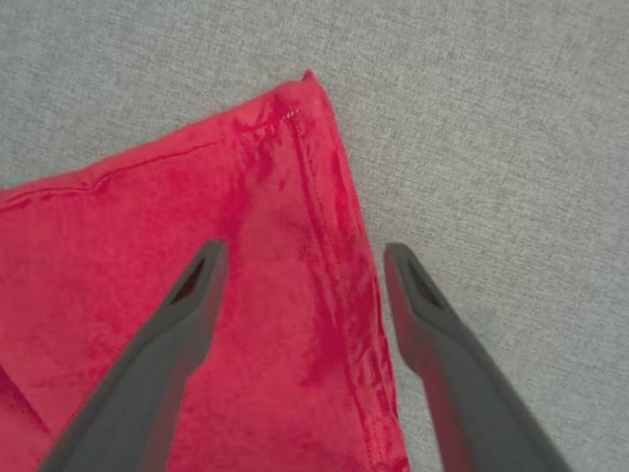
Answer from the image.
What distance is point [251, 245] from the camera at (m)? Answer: 0.17 meters.
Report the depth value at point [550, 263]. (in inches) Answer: 7 inches.
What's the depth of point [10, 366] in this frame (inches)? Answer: 7 inches.
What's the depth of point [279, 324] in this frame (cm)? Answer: 17 centimeters.
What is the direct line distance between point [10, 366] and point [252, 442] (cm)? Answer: 12 centimeters.
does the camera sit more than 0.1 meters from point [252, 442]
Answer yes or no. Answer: Yes.
